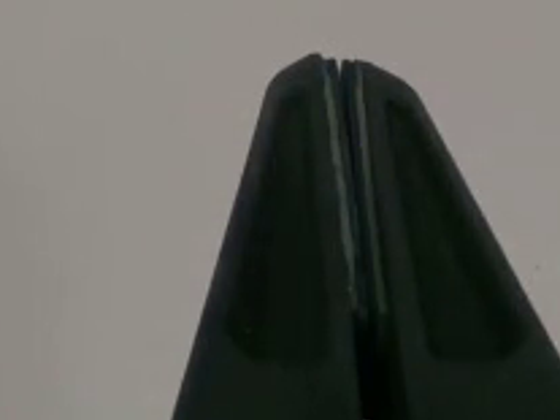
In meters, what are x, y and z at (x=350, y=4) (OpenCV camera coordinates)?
(0.033, -0.096, 0.407)

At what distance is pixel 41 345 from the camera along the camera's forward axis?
0.994 feet

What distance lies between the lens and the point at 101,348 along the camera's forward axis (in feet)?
0.999

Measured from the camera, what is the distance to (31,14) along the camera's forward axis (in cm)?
38.7

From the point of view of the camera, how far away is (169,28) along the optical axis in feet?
1.278

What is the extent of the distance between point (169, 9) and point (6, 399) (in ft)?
0.616

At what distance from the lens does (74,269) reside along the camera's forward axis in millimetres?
320

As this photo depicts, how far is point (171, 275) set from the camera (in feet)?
1.054

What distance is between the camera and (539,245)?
0.338 meters

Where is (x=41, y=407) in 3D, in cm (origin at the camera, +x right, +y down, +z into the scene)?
(-7.7, 6.3, 29.2)

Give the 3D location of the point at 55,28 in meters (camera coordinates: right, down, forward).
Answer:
(-0.099, -0.080, 0.384)

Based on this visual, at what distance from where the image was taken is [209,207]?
0.339m

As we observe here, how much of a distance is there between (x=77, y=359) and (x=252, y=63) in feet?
0.489

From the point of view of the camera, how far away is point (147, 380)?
0.299 m
